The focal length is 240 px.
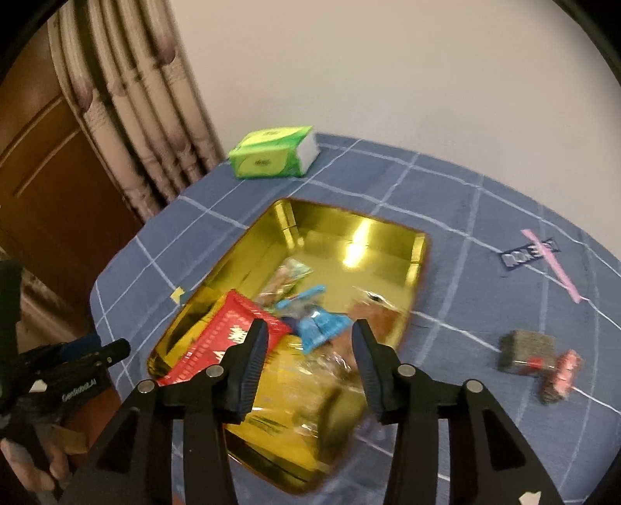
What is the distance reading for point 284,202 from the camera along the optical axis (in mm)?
272

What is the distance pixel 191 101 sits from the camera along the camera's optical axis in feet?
2.07

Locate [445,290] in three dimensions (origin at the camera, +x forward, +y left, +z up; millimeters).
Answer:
(216, -139, -27)

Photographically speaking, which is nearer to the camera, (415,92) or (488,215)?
(488,215)

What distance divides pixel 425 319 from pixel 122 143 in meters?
0.92

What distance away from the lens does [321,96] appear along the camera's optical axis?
0.42 meters

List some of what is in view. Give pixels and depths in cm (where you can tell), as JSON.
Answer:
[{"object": "gold tin", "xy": [349, 233], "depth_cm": 26.4}, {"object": "grey wrapped snack", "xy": [528, 348]}, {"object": "green tissue pack", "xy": [272, 154], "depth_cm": 35.5}, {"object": "red packet", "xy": [228, 338], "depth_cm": 17.2}, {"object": "blue packet", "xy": [321, 328], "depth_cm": 17.7}]

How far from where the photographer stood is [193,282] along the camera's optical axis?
0.28 m

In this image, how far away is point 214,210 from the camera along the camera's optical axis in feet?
1.22

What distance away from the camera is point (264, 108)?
0.54 metres

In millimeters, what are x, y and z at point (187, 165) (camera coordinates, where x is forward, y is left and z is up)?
(752, 457, 365)

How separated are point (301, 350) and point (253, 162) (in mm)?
325

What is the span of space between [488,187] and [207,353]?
17.38 inches

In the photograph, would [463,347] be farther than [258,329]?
Yes

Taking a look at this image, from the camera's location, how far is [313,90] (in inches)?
16.57

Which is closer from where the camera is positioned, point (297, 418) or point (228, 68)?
point (297, 418)

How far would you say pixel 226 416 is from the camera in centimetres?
6.3

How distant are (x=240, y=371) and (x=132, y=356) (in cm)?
25.3
